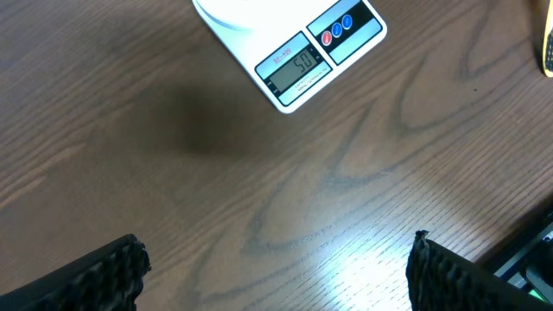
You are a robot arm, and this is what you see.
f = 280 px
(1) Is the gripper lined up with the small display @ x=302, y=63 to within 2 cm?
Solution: No
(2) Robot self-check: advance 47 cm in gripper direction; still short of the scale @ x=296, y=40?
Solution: No
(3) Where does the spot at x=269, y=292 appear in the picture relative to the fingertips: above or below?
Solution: Below
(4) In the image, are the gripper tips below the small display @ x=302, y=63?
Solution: Yes
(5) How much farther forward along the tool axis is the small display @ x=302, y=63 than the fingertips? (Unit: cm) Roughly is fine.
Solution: 25 cm
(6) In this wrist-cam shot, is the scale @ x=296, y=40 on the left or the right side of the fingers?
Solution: Right
